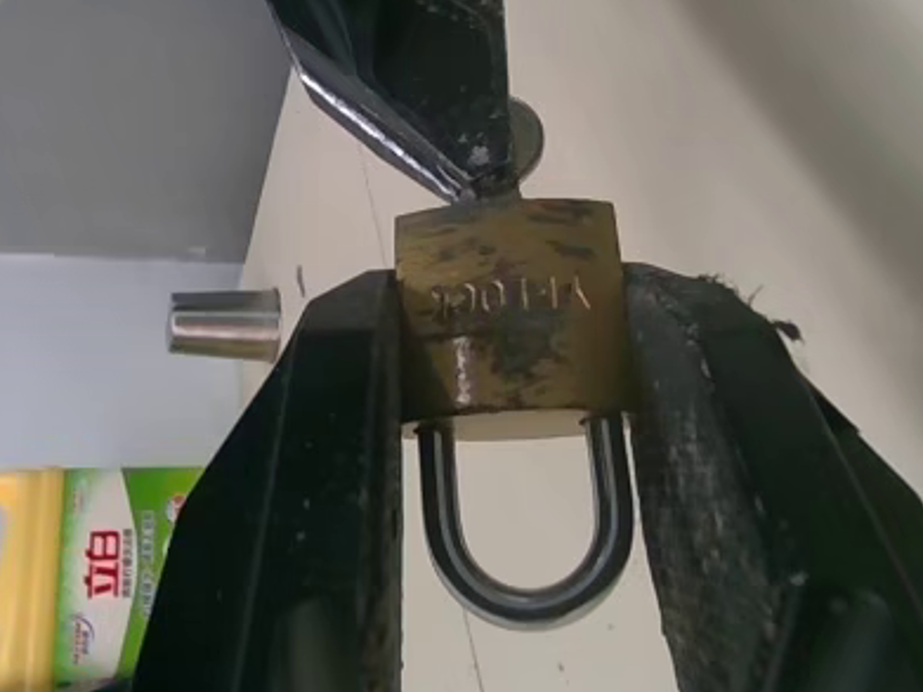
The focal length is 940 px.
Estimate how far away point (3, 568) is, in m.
0.521
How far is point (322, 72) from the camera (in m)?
0.116
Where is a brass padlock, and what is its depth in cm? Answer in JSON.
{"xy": [513, 284], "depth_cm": 9.5}
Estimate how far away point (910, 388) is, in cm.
16.0
